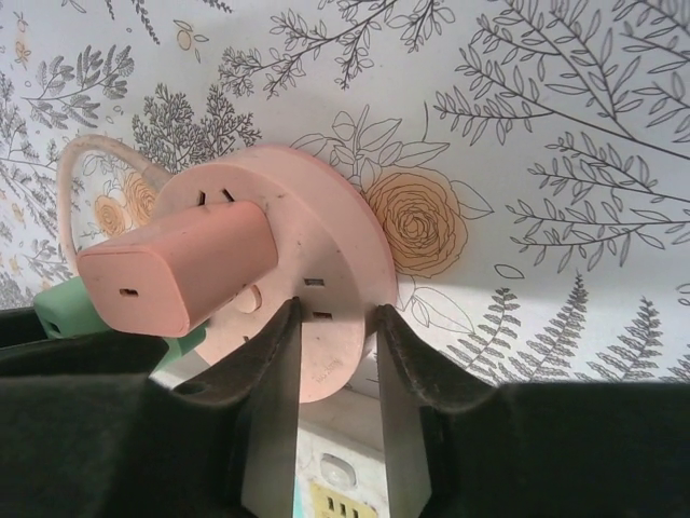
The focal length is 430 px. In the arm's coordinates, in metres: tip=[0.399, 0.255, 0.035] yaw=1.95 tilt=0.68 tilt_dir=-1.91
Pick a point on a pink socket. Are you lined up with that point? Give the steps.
Pink socket: pixel (312, 227)
Where the gripper would land if it went straight down: (342, 311)
Gap right in the image ≈ -0.006 m
Gap up in the image ≈ 0.034 m
Image right, in the arm's axes = (cos(yaw), sin(yaw)) = (cos(1.95), sin(1.95)) = (-0.370, 0.929)
Image up, in the arm's axes = (-sin(yaw), cos(yaw)) = (-0.929, -0.370)
Move = gap right * image right + gap up * image up = -0.006 * (-0.370, 0.929) + 0.034 * (-0.929, -0.370) = (-0.029, -0.018) m
Target = tip + move = (0.399, 0.255) + (-0.029, -0.018) = (0.370, 0.237) m
Length of the move = sqrt((-0.029)^2 + (-0.018)^2) = 0.034 m
Lined up (within 0.02 m)? 0.034 >= 0.02, so no
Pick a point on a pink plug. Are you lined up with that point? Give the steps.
Pink plug: pixel (173, 264)
Where the gripper would land if it went straight down: (342, 311)
Gap right in the image ≈ -0.019 m
Gap up in the image ≈ 0.033 m
Image right, in the arm's axes = (cos(yaw), sin(yaw)) = (cos(1.95), sin(1.95)) = (-0.370, 0.929)
Image up, in the arm's axes = (-sin(yaw), cos(yaw)) = (-0.929, -0.370)
Move = gap right * image right + gap up * image up = -0.019 * (-0.370, 0.929) + 0.033 * (-0.929, -0.370) = (-0.024, -0.030) m
Target = tip + move = (0.399, 0.255) + (-0.024, -0.030) = (0.375, 0.225) m
Length of the move = sqrt((-0.024)^2 + (-0.030)^2) = 0.038 m
Lined up (within 0.02 m)? 0.038 >= 0.02, so no
